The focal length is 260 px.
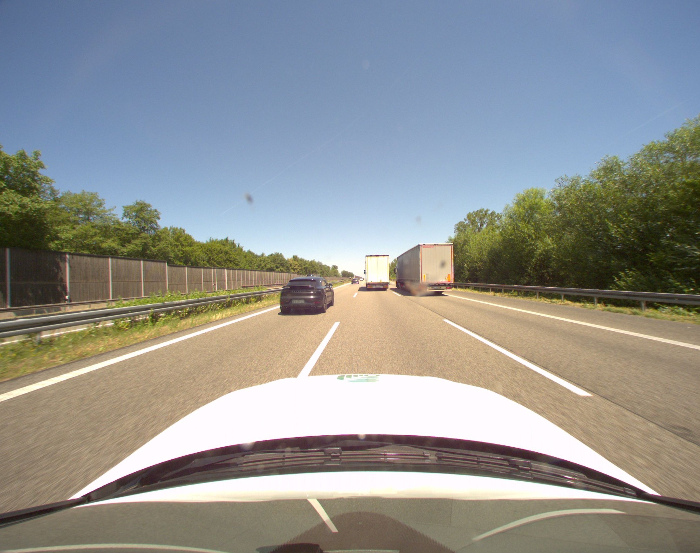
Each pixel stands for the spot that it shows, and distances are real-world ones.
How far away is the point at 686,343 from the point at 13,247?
37.6 metres

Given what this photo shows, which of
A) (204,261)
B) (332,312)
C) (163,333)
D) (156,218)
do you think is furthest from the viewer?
(204,261)

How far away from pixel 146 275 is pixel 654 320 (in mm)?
43746

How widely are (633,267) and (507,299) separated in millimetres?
5845

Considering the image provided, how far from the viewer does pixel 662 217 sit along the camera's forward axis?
1190cm

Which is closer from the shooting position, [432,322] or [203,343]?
[203,343]

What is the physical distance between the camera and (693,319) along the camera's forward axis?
25.5ft

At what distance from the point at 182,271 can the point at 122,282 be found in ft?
32.5

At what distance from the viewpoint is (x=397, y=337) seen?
653 centimetres

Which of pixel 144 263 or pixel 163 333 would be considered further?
pixel 144 263

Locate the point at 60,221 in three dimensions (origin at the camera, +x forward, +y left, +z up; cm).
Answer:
(2835, 3190, 573)

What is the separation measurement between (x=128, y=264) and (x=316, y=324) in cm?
3361

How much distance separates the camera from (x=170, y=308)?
9744 millimetres

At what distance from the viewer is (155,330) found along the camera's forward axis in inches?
322

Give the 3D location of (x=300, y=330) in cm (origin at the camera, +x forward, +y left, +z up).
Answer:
(779, 160, -163)

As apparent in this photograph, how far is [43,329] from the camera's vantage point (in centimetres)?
591

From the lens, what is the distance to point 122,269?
30.0 m

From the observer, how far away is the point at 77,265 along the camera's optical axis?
2531cm

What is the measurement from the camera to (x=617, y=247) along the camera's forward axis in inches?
530

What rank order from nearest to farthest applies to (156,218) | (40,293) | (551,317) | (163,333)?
(163,333)
(551,317)
(40,293)
(156,218)

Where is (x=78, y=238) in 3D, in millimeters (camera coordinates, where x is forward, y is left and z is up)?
(29618, 31208, 4018)

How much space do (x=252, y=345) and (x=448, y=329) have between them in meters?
5.23

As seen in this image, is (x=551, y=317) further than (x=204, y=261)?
No
